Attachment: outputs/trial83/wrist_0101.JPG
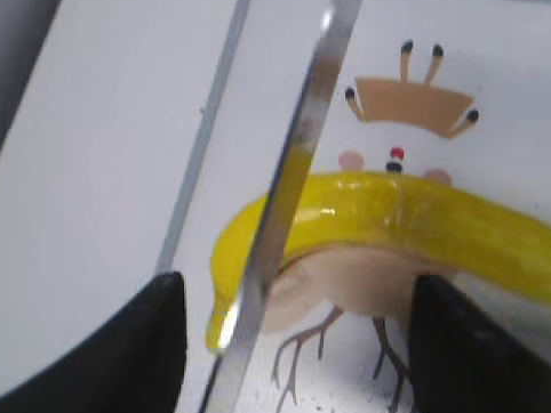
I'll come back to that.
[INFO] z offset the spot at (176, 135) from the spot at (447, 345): 0.218 meters
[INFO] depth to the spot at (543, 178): 0.261 meters
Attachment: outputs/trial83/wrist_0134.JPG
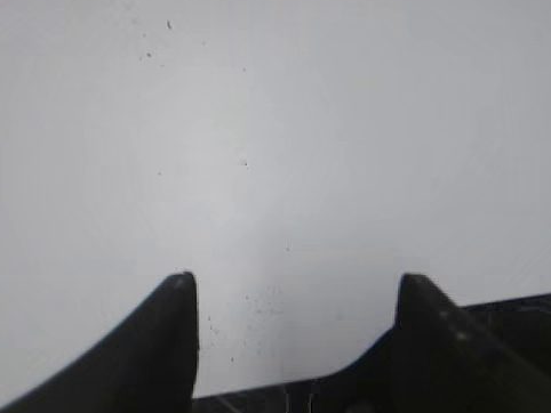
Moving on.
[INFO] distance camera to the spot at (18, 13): 0.344 meters
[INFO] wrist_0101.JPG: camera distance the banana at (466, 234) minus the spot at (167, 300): 0.132 meters
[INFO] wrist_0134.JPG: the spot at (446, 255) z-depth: 0.314 meters
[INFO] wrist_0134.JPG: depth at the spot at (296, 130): 0.327 meters
